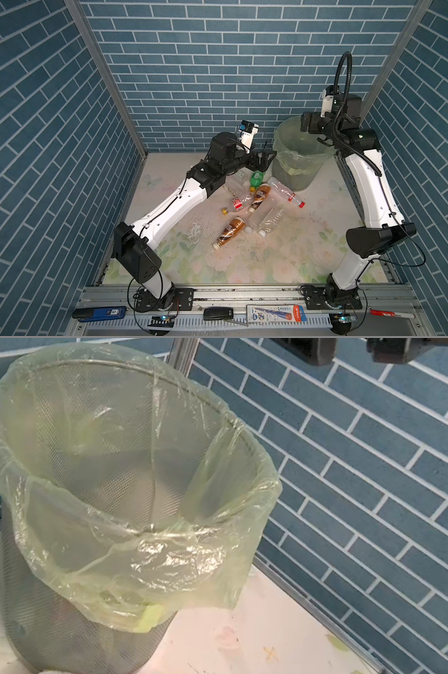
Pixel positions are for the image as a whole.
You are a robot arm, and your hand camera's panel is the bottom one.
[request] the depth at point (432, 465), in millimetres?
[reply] About 590 millimetres
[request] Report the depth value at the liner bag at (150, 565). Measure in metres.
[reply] About 0.270 metres
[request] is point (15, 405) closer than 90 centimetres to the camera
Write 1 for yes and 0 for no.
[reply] 1
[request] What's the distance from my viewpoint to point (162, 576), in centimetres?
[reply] About 27.3 centimetres
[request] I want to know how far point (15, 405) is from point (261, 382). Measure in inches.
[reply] About 17.1 inches
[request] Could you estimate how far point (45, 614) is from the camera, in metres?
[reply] About 0.399 metres
